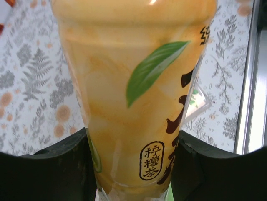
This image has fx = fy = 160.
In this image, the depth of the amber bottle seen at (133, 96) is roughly 6.3 cm.
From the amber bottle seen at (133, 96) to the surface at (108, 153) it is 3.5 cm.
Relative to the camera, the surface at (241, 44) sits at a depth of 34.6 cm.
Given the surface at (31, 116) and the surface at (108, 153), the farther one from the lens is the surface at (31, 116).
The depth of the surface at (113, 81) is 6.0 cm.
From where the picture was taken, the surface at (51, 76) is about 44.0 cm away.
